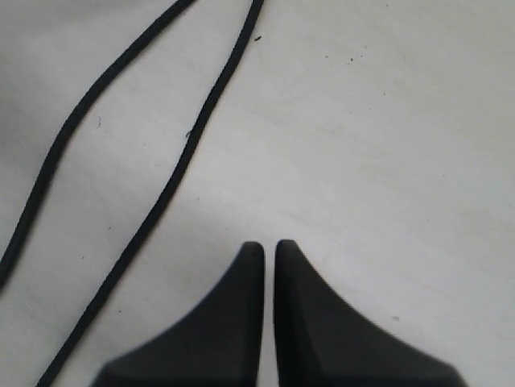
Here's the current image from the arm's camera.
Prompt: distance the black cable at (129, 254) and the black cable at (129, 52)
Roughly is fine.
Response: 5 inches

